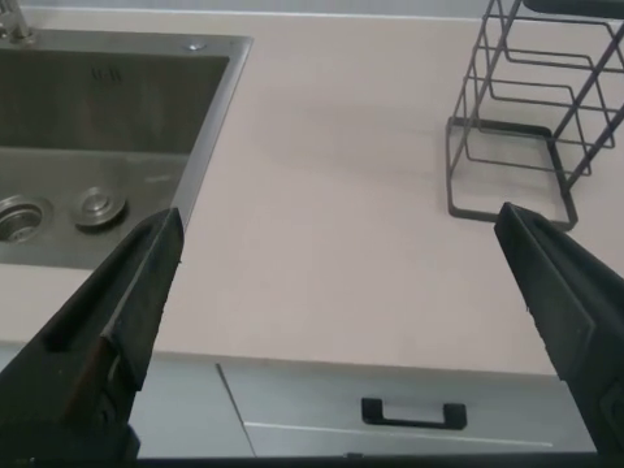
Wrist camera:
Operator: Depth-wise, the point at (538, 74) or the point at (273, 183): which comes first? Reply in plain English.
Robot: Of the point at (538, 74) and the point at (273, 183), the camera is closer to the point at (273, 183).
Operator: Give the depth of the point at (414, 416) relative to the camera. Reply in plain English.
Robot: The point at (414, 416) sits 41.9 cm from the camera.
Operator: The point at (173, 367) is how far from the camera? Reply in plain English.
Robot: From the lens, the point at (173, 367) is about 35.6 cm away.
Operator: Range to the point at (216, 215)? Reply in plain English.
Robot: The distance from the camera to the point at (216, 215) is 39.8 cm.
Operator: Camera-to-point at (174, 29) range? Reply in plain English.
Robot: The photo places the point at (174, 29) at a depth of 65.9 cm.
